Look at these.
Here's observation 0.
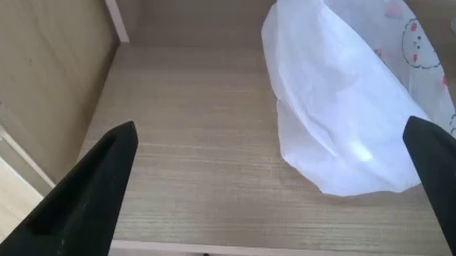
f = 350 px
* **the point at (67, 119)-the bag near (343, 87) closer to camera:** the bag near (343, 87)
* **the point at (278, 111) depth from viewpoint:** 460 mm
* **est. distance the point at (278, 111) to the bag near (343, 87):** 108 mm
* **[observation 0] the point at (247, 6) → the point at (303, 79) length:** 284 mm
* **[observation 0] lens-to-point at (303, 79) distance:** 398 mm
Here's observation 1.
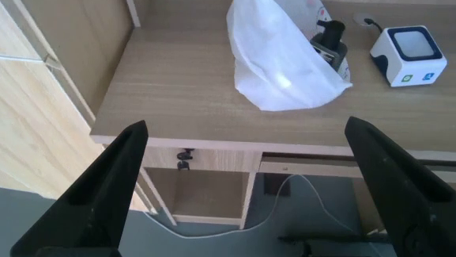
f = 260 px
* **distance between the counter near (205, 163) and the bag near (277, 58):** 242 mm
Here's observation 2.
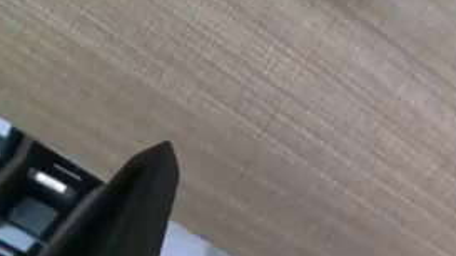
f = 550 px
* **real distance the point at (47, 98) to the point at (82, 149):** 28 mm
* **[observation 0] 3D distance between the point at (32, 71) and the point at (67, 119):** 91 mm
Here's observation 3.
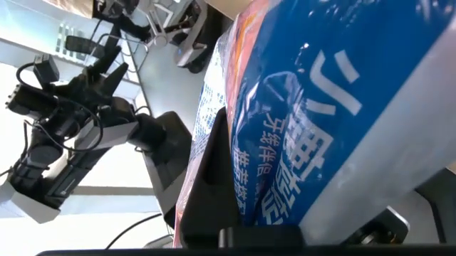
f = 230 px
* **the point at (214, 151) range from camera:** 93 mm
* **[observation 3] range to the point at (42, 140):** 430 mm
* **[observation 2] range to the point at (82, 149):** 277 mm
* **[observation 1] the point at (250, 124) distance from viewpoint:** 472 mm
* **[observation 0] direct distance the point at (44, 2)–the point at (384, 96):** 382 mm
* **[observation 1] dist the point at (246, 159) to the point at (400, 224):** 439 mm
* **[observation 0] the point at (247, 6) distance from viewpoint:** 629 mm
